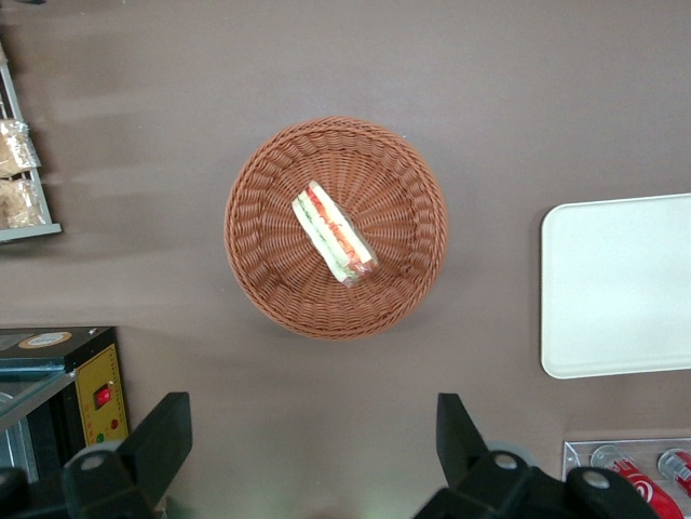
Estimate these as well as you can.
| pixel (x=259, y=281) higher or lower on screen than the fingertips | higher |
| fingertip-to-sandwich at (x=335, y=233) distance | 352 mm |
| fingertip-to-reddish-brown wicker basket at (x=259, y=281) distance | 435 mm |
